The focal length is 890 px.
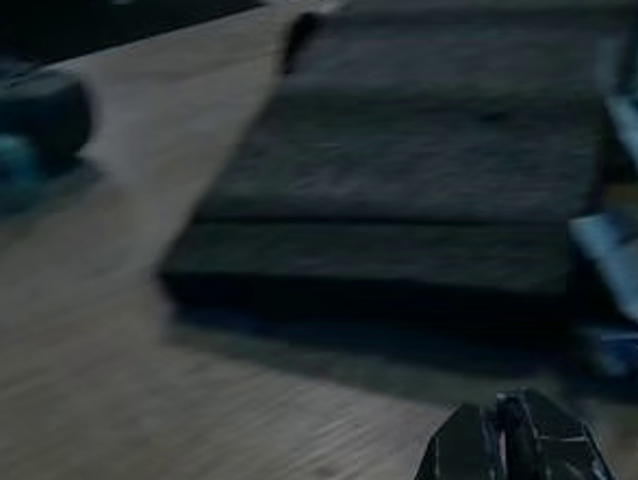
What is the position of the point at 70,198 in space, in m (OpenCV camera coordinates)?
(-0.095, -0.015, 0.364)

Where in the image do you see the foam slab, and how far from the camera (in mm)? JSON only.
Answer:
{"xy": [428, 155], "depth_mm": 285}

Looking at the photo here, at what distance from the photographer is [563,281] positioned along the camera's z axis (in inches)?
8.86

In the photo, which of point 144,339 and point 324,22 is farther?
point 324,22

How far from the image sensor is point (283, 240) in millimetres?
270

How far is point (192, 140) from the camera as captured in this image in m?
0.402

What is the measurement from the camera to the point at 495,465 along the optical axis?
0.085 meters

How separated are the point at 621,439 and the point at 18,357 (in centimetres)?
17.7

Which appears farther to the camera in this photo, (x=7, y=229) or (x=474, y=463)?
(x=7, y=229)

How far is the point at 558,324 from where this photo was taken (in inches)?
9.14

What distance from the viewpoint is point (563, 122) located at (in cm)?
28.1

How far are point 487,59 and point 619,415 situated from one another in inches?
6.06

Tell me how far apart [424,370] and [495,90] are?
111 mm

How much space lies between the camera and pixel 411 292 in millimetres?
244

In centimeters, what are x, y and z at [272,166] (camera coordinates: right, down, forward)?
(-1.4, -2.4, 30.2)

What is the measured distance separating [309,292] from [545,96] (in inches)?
4.25

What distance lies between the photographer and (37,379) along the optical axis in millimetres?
265
